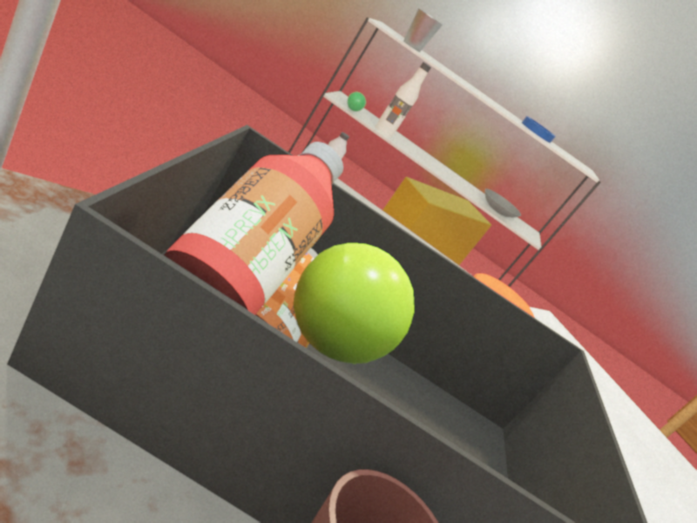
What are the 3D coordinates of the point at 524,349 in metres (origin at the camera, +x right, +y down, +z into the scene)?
(0.169, 0.084, 0.563)

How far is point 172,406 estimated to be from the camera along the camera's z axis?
33.6cm

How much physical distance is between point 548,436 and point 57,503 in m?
0.391

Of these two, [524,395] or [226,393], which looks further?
[524,395]

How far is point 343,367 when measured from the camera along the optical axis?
530 mm

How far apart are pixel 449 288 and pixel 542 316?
1.575 feet

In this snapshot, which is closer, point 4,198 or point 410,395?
point 4,198

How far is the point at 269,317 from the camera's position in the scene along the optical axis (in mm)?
379

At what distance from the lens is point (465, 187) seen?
5.908 ft

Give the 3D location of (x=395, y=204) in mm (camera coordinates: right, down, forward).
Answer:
(211, -258, 2656)

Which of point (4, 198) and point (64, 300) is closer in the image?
point (64, 300)

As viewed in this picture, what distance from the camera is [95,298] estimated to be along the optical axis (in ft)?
1.041

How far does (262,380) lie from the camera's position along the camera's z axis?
1.042 ft

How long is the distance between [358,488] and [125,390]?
14.4 cm

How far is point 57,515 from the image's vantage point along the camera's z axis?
0.295 m

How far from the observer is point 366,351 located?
369mm

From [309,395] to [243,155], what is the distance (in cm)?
29.3
